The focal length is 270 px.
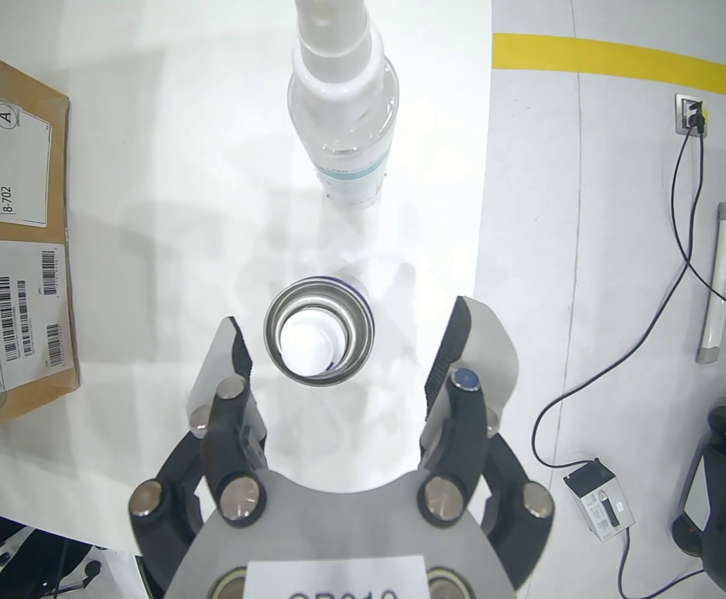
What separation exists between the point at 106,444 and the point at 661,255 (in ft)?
3.93

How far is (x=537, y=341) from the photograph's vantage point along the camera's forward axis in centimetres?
74.0

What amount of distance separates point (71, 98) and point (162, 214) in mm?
117

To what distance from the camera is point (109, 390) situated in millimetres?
218

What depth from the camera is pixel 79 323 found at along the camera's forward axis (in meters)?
0.21

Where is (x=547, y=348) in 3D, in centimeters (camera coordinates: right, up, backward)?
(51.5, -12.9, -74.2)

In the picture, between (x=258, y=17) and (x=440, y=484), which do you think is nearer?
(x=440, y=484)

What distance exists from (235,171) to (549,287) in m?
0.80

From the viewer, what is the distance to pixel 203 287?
202 mm

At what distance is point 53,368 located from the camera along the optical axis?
0.20 m

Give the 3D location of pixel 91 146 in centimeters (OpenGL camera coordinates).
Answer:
(-19.8, 11.6, -18.8)

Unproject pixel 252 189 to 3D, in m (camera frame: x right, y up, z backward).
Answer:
(-0.074, 0.078, -0.190)

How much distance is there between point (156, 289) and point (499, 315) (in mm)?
754

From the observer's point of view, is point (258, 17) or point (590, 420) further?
point (590, 420)

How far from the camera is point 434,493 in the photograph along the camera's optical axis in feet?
0.19

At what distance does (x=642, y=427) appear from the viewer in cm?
79.5

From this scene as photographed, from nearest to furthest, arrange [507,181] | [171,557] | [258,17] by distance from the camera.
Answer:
1. [171,557]
2. [258,17]
3. [507,181]

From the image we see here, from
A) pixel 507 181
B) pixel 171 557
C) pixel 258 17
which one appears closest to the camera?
pixel 171 557

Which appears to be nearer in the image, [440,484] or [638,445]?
[440,484]

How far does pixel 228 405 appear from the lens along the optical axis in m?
0.08

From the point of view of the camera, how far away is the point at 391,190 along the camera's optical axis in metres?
0.19

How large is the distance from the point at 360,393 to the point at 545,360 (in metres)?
0.75

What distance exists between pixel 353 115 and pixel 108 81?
232mm
